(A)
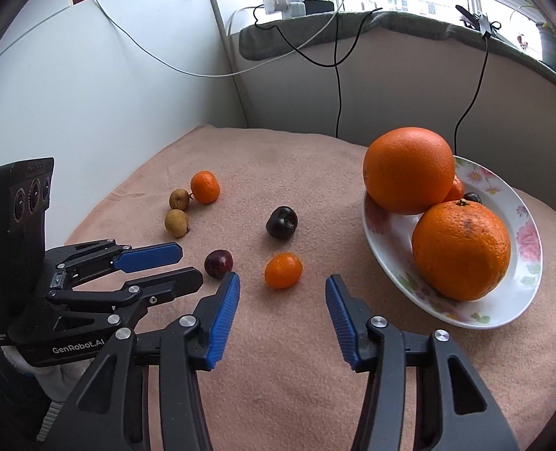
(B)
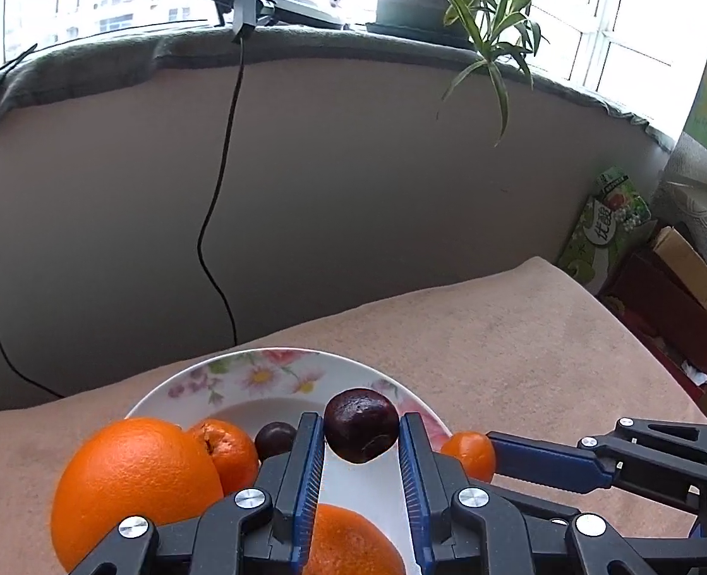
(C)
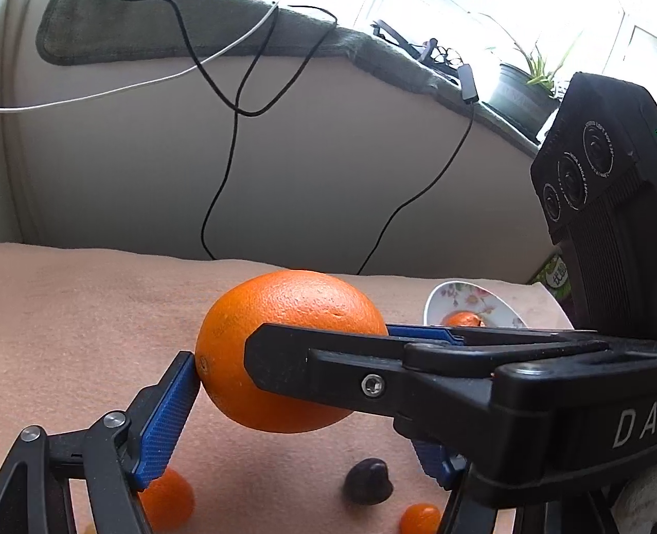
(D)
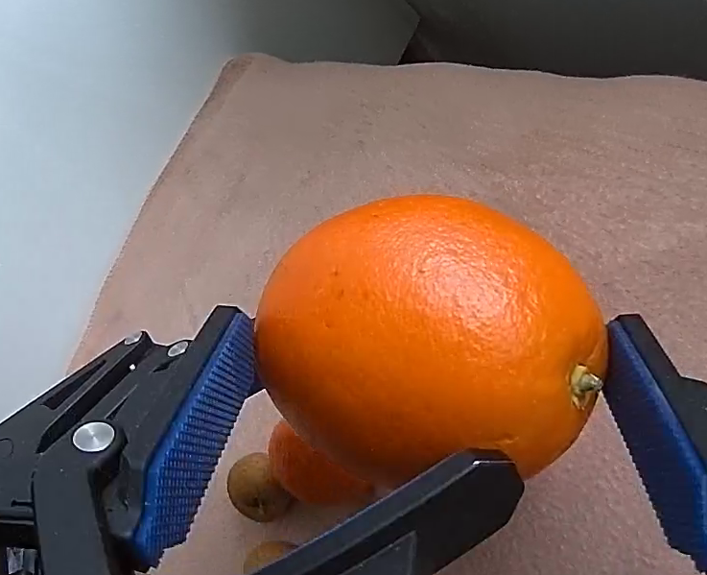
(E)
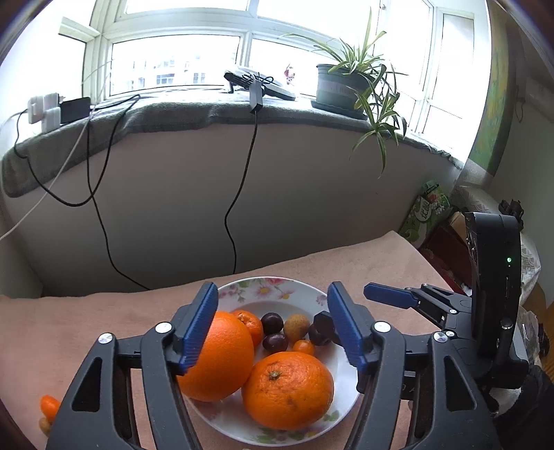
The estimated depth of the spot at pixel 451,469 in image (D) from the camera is 9.1 cm.
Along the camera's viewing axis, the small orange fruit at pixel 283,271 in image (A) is 15.1 cm out.
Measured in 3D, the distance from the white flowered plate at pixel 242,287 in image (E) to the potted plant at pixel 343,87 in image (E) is 44.1 cm.
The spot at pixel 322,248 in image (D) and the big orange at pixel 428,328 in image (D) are 2.8 cm apart.
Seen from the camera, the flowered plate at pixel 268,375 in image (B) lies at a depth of 20.2 cm.
